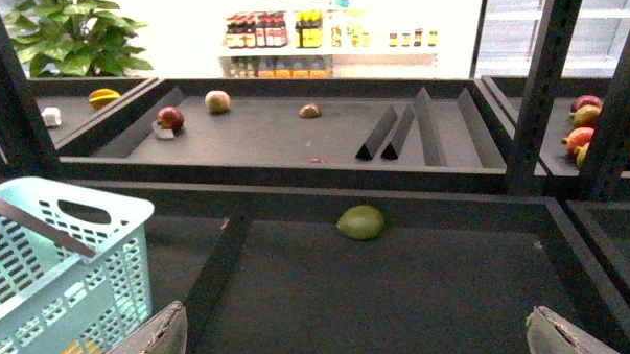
- Measured only along the gripper's pointing direction, how far away from the fingertips is the basket near x=51, y=284?
(A) 23.4 cm
(B) 43.2 cm
- (A) 23.4 cm
- Align with the basket near x=51, y=284: left or right?
(A) right
(B) left
- (B) left
